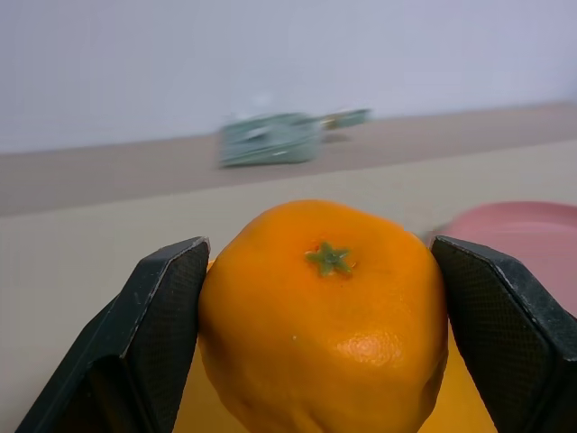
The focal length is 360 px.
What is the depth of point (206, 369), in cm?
8.7
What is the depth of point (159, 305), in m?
0.067
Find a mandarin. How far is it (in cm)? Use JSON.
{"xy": [325, 316], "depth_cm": 7.3}
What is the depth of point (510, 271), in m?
0.070
